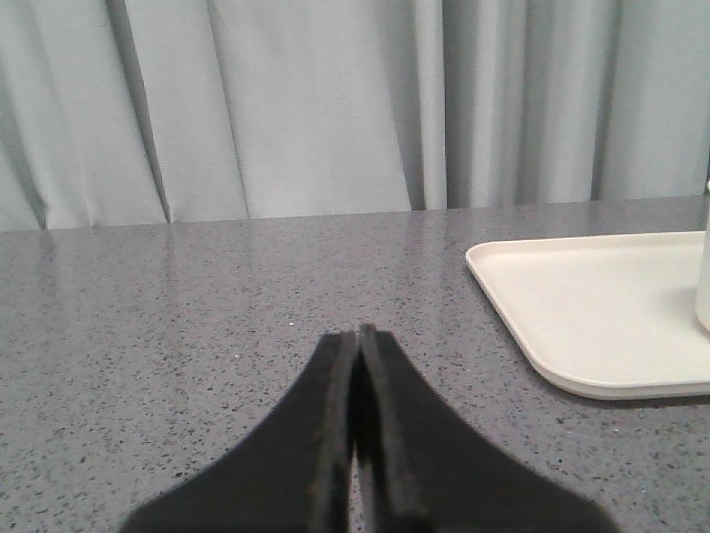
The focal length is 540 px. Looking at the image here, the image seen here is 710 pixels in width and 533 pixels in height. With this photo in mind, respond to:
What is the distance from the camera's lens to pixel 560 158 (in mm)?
643

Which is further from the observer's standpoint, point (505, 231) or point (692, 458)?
point (505, 231)

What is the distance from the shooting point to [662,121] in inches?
25.08

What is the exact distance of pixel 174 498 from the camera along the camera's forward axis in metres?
0.061

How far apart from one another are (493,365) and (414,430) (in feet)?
0.818

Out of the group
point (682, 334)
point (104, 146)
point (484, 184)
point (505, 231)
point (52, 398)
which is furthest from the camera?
point (484, 184)

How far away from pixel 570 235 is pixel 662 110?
0.234 metres

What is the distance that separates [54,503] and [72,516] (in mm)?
13

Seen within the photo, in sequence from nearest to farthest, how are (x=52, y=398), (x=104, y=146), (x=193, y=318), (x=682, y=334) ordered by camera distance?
(x=52, y=398) < (x=682, y=334) < (x=193, y=318) < (x=104, y=146)

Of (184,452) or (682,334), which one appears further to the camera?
(682,334)

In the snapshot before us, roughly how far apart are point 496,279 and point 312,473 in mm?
379

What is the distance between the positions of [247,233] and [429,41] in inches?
11.17

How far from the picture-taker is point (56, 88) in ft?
1.885

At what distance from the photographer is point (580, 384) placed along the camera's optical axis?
27.0cm

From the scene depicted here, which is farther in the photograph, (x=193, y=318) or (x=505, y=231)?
(x=505, y=231)

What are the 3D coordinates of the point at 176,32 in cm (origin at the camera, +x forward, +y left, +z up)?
(55.4, 18.1, 21.1)

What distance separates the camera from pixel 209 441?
0.855 ft

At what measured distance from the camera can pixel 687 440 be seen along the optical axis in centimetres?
24.7

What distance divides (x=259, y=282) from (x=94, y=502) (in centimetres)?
23.5

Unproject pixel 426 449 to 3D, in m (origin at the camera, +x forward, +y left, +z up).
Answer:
(0.072, -0.009, -0.027)

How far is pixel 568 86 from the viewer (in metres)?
0.617

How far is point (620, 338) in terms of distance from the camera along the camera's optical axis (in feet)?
1.093

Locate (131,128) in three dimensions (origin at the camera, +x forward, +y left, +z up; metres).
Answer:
(0.591, 0.242, 0.123)
